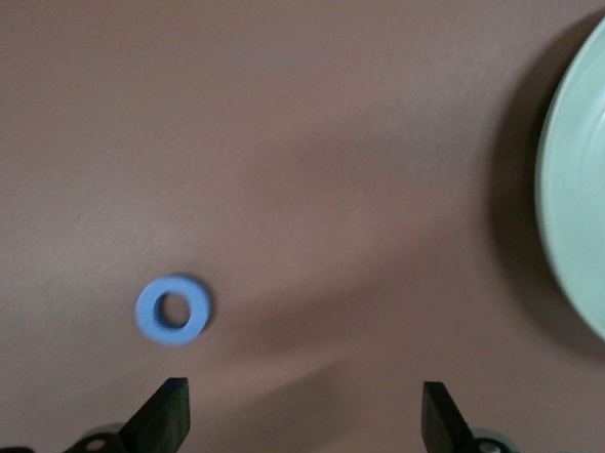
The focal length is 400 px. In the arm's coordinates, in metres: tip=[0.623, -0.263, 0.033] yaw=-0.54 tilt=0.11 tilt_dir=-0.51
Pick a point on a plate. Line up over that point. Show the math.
Plate: at (596, 173)
Spot straight below the gripper: (303, 367)
Gap right in the image: about 0.151 m
Gap up in the image: about 0.094 m
Image right, in the arm's axes = (cos(yaw), sin(yaw)) = (cos(-0.54), sin(-0.54)) = (0.858, -0.514)
Image up, in the arm's axes = (-sin(yaw), cos(yaw)) = (0.514, 0.858)
Move = gap right * image right + gap up * image up = 0.151 * (0.858, -0.514) + 0.094 * (0.514, 0.858) = (0.178, 0.003) m
New position = tip + move = (0.623, -0.263) + (0.178, 0.003) = (0.801, -0.260) m
Distance to move = sqrt(0.178^2 + 0.003^2) = 0.178 m
Lined up to begin with (within 0.02 m)? 0.178 >= 0.02, so no
